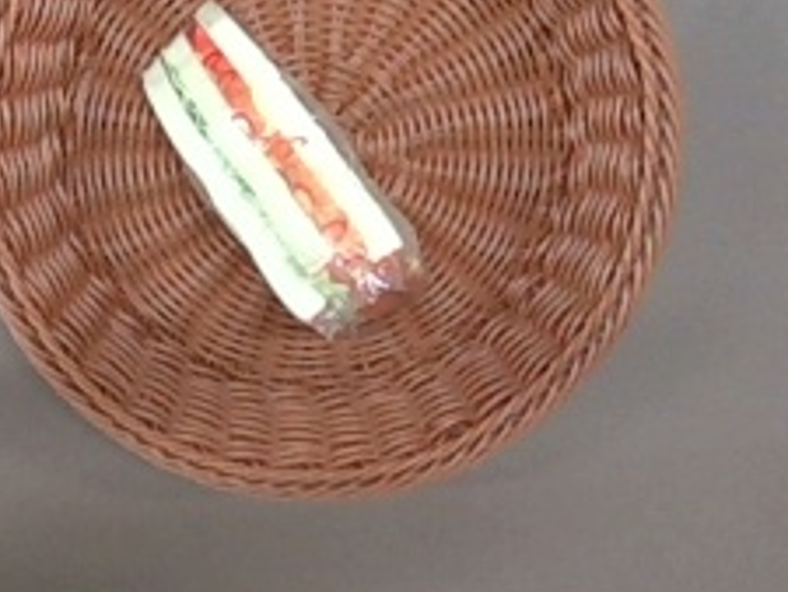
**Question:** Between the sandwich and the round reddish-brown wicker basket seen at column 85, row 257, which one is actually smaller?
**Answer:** sandwich

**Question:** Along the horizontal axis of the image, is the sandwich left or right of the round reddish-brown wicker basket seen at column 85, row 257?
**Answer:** right

